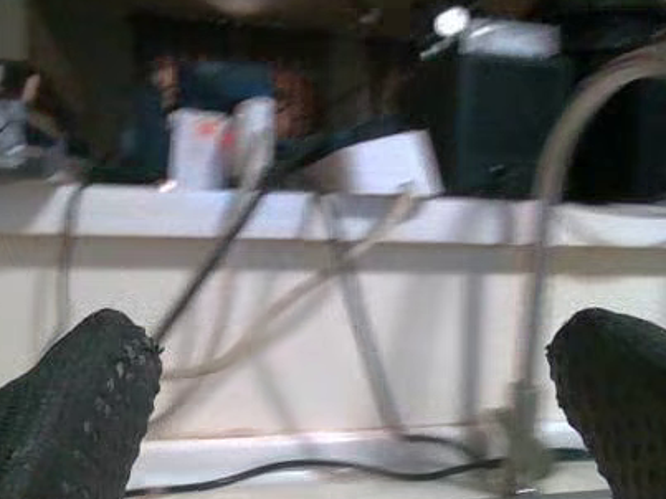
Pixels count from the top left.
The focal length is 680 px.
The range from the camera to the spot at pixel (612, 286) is 24.7 in.
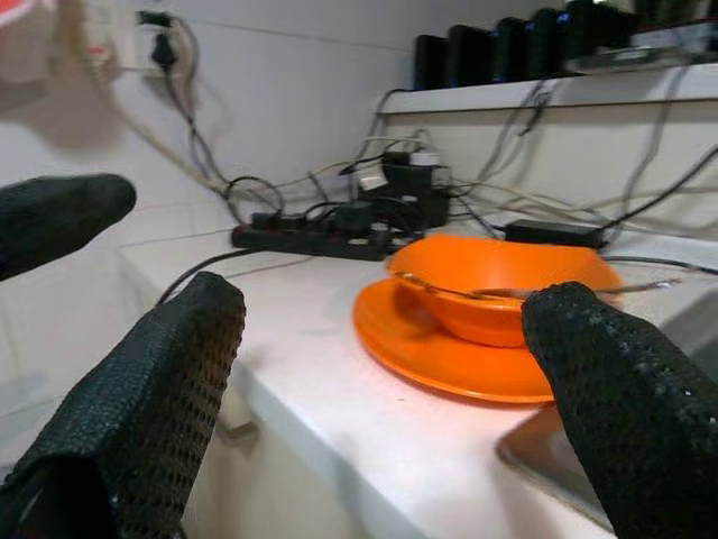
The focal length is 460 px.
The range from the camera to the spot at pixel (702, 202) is 21.5 in.
